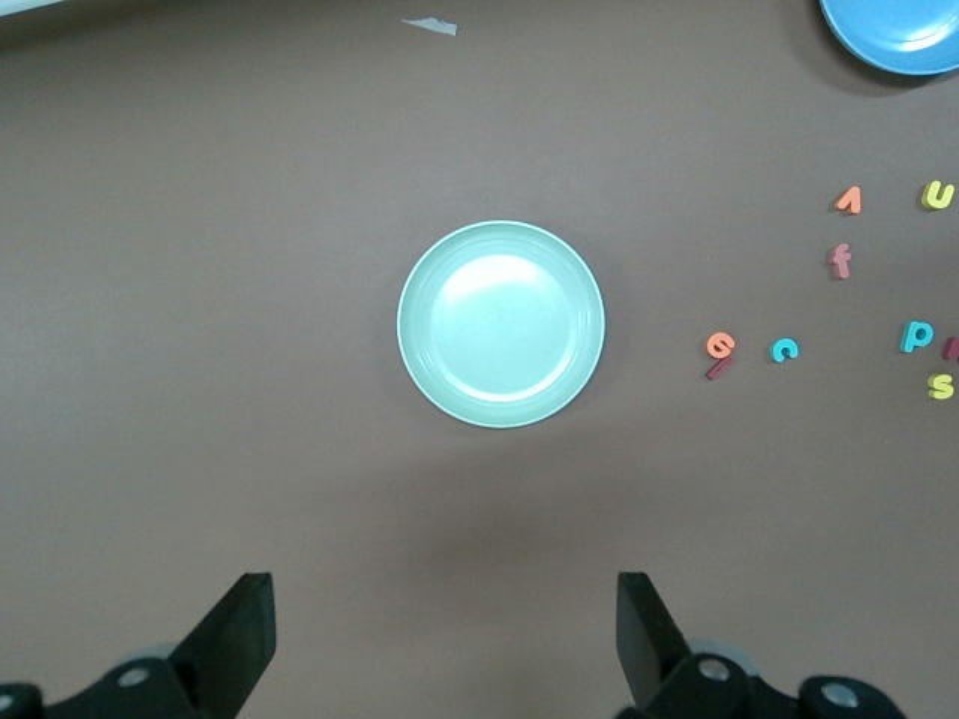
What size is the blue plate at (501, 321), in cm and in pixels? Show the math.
Real size ≈ 19.7 cm
Edges: (427, 397), (572, 252)
Apparent size = √((572 - 427)² + (397 - 252)²) = 205 px
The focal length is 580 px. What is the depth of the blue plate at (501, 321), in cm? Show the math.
Distance = focal length × real size / apparent size = 580 × 19.7 / 205 = 55.7 cm
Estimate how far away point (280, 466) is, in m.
0.596
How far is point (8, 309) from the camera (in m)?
0.587
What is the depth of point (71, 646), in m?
0.616
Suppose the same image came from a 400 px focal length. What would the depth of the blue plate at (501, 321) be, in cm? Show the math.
Distance = focal length × real size / apparent size = 400 × 19.7 / 205 = 38.4 cm
